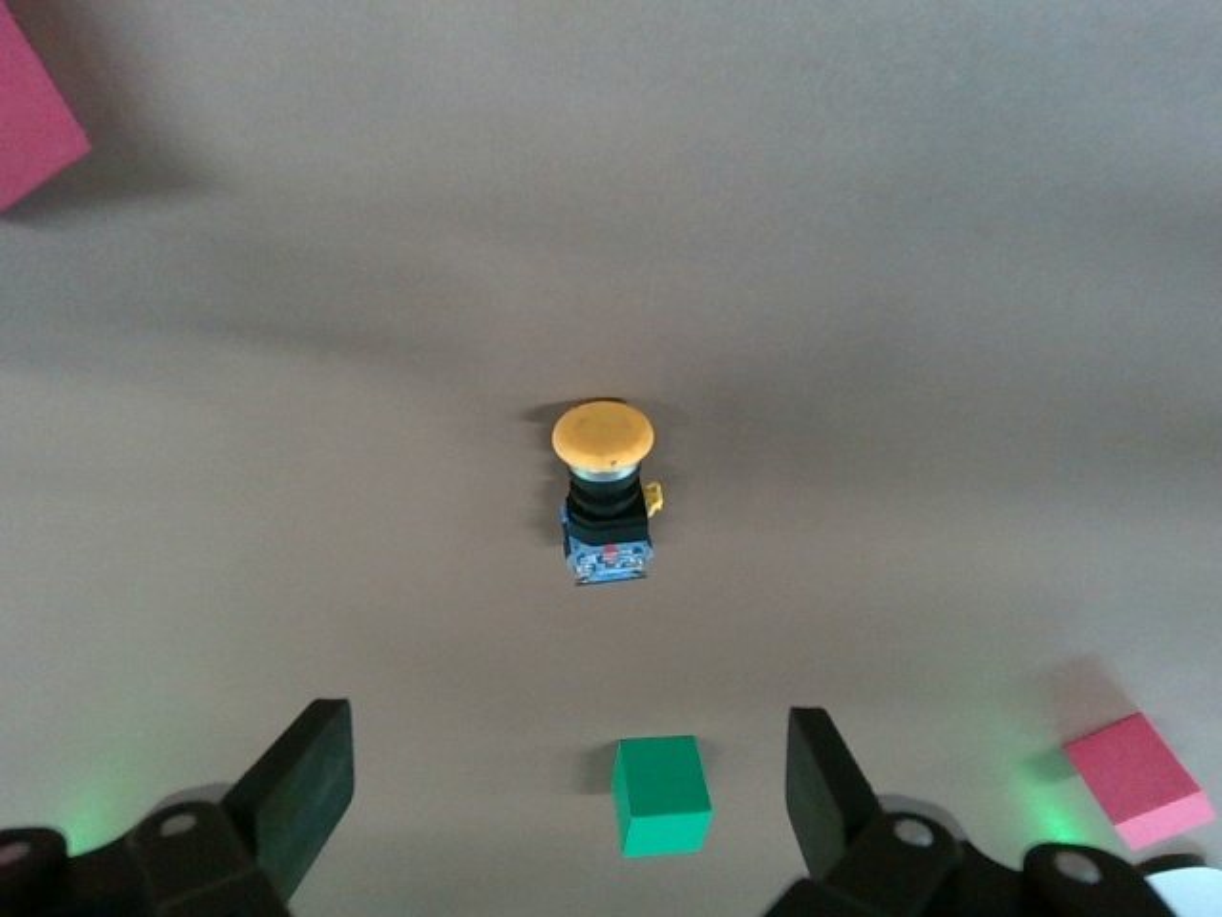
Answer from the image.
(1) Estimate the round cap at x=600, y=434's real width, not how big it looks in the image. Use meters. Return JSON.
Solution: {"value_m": 0.038}
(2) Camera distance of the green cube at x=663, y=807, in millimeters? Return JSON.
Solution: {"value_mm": 426}
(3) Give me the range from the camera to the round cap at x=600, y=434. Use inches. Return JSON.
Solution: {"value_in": 11.1}
